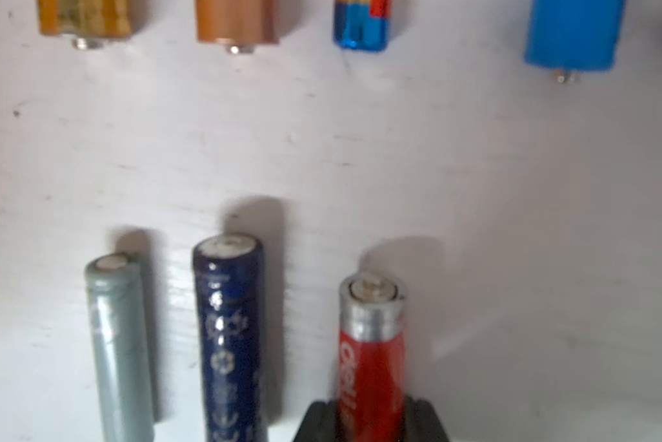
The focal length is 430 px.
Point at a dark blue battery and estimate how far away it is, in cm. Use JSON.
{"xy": [228, 260], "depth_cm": 8.0}
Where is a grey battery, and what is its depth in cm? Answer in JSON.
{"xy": [115, 279], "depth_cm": 8.6}
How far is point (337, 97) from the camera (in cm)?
8.3
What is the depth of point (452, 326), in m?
0.093
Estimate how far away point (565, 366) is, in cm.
9.3
